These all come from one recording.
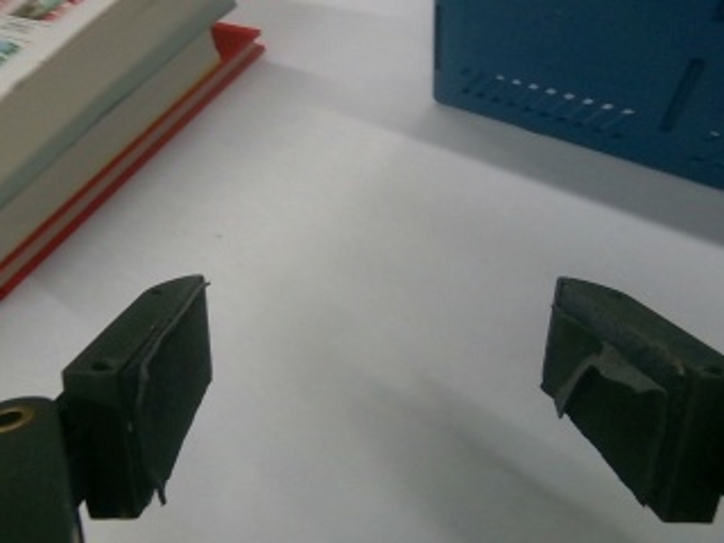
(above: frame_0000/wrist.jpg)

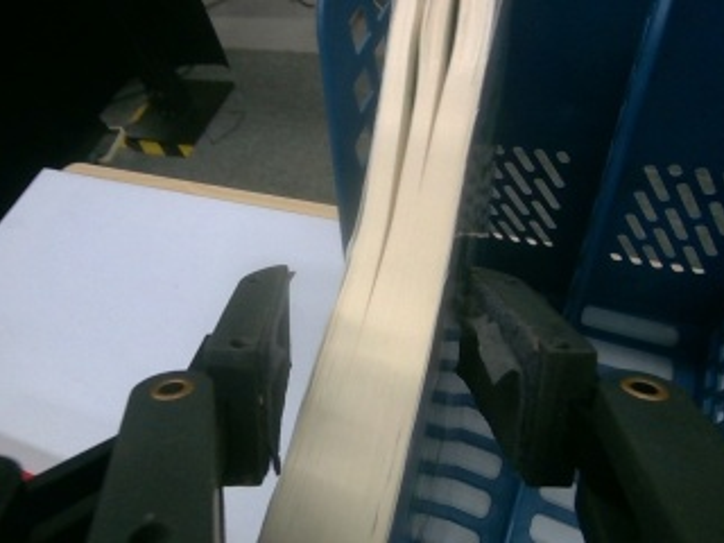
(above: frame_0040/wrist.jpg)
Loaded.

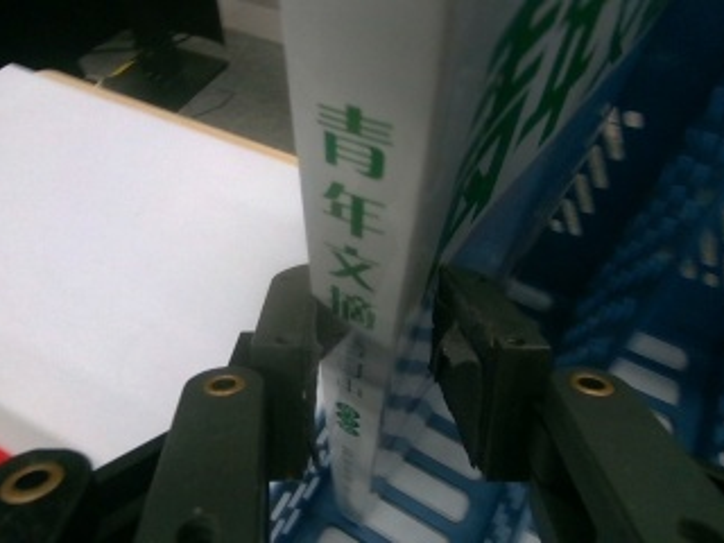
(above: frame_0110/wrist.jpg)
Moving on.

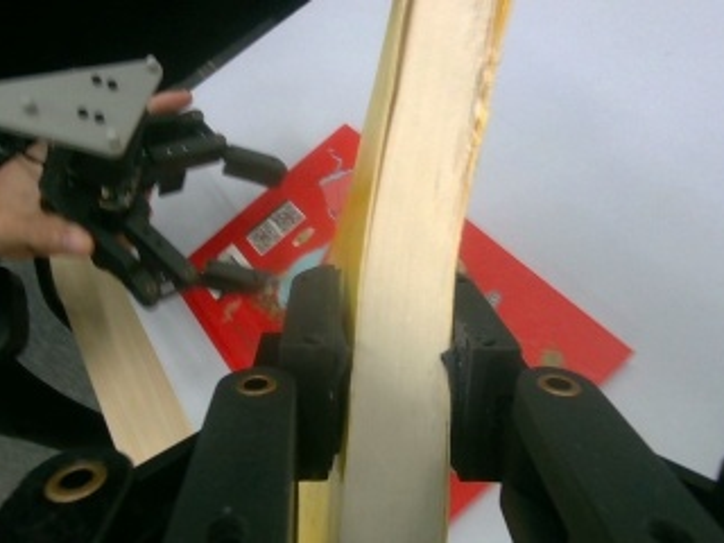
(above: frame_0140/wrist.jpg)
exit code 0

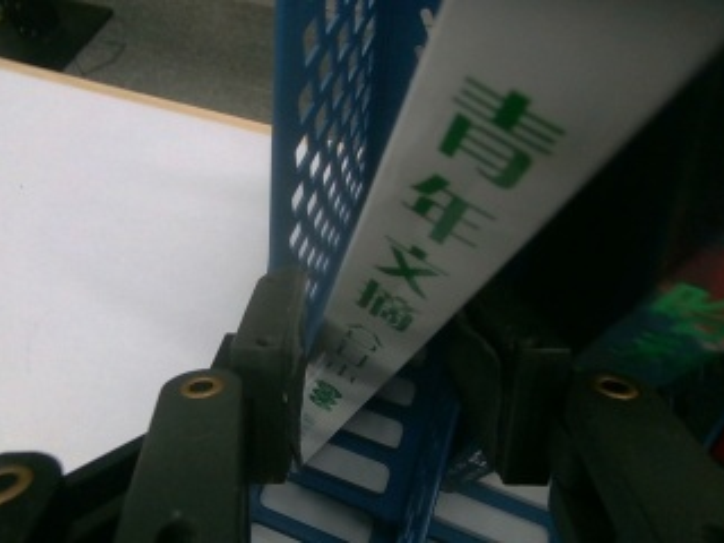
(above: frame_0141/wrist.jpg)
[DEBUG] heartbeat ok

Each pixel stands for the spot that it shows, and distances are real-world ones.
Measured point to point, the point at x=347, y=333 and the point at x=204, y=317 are 0.216 metres apart.
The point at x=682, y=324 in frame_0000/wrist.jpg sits 0.144 metres from the camera.
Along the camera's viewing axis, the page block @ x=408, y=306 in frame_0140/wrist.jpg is 0.079 metres out.
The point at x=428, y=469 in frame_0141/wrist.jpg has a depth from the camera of 0.198 metres.
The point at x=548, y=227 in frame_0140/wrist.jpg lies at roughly 0.309 metres from the camera.
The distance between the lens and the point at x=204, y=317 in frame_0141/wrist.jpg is 0.293 metres.
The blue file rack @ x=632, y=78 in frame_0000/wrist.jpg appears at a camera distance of 0.156 metres.
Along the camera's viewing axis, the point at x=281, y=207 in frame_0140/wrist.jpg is 0.353 metres out.
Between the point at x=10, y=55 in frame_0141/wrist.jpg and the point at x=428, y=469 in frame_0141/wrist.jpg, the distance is 1.673 metres.
